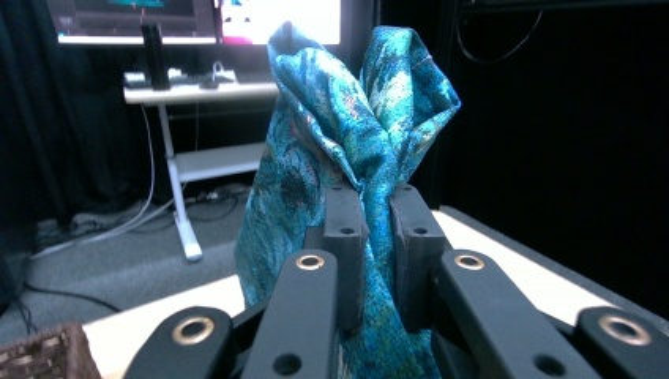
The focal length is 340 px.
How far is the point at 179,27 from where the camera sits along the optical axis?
1464mm

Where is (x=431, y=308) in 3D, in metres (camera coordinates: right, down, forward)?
(0.023, 0.028, 0.080)

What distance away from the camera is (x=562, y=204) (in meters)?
1.131

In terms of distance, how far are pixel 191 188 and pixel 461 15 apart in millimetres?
1646

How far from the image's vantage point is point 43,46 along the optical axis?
143.5 cm

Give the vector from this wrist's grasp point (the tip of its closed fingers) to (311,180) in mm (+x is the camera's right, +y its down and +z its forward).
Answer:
(-18, -11, 11)

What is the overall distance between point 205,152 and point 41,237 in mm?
843

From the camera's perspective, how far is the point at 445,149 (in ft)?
4.865

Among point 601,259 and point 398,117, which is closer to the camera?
point 398,117

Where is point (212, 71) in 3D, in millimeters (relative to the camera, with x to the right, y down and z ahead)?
(-583, -561, 1619)

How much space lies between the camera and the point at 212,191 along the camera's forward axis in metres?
2.082

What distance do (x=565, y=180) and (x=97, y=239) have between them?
2.000 m

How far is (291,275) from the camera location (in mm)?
68

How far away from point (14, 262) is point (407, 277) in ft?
5.395

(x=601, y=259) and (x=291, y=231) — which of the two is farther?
(x=601, y=259)

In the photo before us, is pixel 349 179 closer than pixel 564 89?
Yes

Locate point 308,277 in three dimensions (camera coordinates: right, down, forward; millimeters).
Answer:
(-5, 17, 68)

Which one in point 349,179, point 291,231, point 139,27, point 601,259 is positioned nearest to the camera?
point 349,179

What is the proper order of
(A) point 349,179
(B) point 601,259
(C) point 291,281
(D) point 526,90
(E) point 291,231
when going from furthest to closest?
(D) point 526,90 → (B) point 601,259 → (E) point 291,231 → (A) point 349,179 → (C) point 291,281

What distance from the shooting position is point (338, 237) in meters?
0.079

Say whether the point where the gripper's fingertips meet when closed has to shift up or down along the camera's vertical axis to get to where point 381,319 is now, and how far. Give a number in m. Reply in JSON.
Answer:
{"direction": "down", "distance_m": 0.024}

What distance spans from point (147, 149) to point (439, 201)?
57.86 inches

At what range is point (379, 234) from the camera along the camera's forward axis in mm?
93

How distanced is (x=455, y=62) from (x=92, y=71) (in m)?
1.593

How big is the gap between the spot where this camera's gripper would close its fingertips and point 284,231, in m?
0.040

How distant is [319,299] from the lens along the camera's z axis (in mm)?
62

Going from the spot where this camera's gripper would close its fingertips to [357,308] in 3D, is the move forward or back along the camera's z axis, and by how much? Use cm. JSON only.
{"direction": "back", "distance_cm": 3.3}
